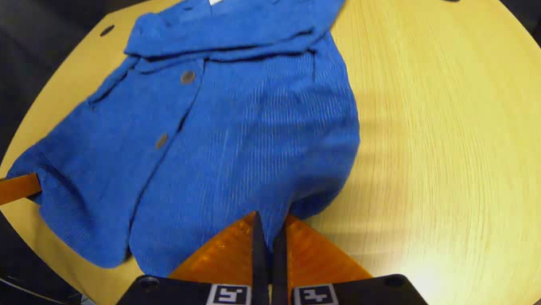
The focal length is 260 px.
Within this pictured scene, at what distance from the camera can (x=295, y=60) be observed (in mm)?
279

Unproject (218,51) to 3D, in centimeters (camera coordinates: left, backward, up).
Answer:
(6.9, -30.6, 15.0)

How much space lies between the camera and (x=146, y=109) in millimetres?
296

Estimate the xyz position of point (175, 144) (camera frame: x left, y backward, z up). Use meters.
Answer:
(0.100, -0.255, 0.007)

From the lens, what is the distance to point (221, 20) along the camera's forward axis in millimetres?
347

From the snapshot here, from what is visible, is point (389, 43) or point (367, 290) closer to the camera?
point (367, 290)

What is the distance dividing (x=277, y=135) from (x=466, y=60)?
0.873ft

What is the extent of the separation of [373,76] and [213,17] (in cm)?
29.1

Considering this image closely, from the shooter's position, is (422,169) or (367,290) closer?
(367,290)

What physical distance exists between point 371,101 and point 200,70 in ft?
0.701

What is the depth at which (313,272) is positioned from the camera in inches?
3.56

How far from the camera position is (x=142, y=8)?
0.523 metres

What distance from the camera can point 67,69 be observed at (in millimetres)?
471

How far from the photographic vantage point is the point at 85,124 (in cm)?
31.2

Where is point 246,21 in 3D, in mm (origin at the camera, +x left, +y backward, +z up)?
(36, -333, 220)

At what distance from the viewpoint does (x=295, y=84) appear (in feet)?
0.846

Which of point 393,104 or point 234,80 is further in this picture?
point 234,80

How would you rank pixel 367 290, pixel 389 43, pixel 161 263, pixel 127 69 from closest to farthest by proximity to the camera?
pixel 367 290 → pixel 161 263 → pixel 389 43 → pixel 127 69

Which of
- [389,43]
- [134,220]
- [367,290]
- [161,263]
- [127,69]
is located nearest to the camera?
[367,290]

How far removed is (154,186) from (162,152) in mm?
43

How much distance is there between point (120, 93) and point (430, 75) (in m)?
0.422

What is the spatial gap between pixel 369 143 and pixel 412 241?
108 mm

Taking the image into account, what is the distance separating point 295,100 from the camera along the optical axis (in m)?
0.247
